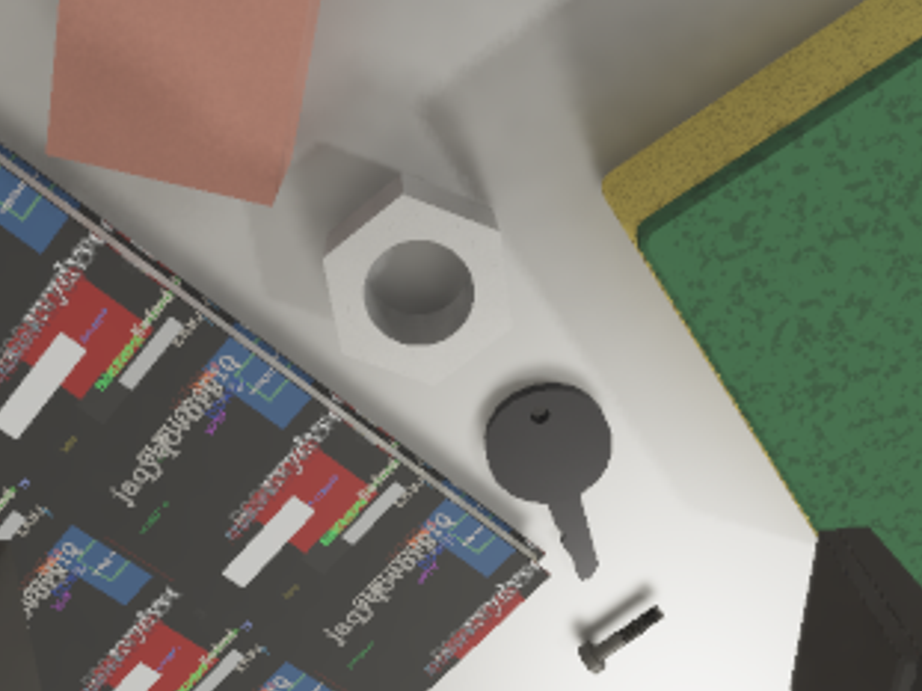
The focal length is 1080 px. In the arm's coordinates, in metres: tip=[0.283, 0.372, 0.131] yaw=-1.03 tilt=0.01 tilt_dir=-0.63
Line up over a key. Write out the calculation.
Key: at (552, 458)
Spot straight below the gripper: (411, 355)
Error right in the picture ≈ 0.031 m
Error up in the picture ≈ -0.029 m
Picture right, in the arm's axes = (cos(yaw), sin(yaw)) = (cos(-1.03), sin(-1.03)) = (0.515, -0.857)
Picture up, in the arm's axes = (-sin(yaw), cos(yaw)) = (0.857, 0.515)
Move = error right * picture right + error up * picture up = 0.031 * (0.515, -0.857) + (-0.029) * (0.857, 0.515) = (-0.009, -0.042) m
Goal = tip + move = (0.283, 0.372) + (-0.009, -0.042) = (0.274, 0.330) m
Distance to move = sqrt((-0.009)^2 + (-0.042)^2) = 0.043 m
Lined up to begin with (within 0.02 m)? 0.043 >= 0.02, so no
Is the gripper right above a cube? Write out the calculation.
Cube: at (182, 51)
Spot straight below the gripper: (411, 355)
Error right in the picture ≈ -0.033 m
Error up in the picture ≈ 0.056 m
Picture right, in the arm's axes = (cos(yaw), sin(yaw)) = (cos(-1.03), sin(-1.03)) = (0.515, -0.857)
Picture up, in the arm's axes = (-sin(yaw), cos(yaw)) = (0.857, 0.515)
Move = error right * picture right + error up * picture up = -0.033 * (0.515, -0.857) + 0.056 * (0.857, 0.515) = (0.031, 0.057) m
Goal = tip + move = (0.283, 0.372) + (0.031, 0.057) = (0.314, 0.429) m
Distance to move = sqrt(0.031^2 + 0.057^2) = 0.065 m
Lined up (within 0.02 m)? 0.065 >= 0.02, so no
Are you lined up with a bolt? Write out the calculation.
Bolt: at (618, 639)
Spot straight below the gripper: (411, 355)
Error right in the picture ≈ 0.047 m
Error up in the picture ≈ -0.076 m
Picture right, in the arm's axes = (cos(yaw), sin(yaw)) = (cos(-1.03), sin(-1.03)) = (0.515, -0.857)
Picture up, in the arm's axes = (-sin(yaw), cos(yaw)) = (0.857, 0.515)
Move = error right * picture right + error up * picture up = 0.047 * (0.515, -0.857) + (-0.076) * (0.857, 0.515) = (-0.041, -0.079) m
Goal = tip + move = (0.283, 0.372) + (-0.041, -0.079) = (0.242, 0.293) m
Distance to move = sqrt((-0.041)^2 + (-0.079)^2) = 0.089 m
Lined up (within 0.02 m)? 0.089 >= 0.02, so no
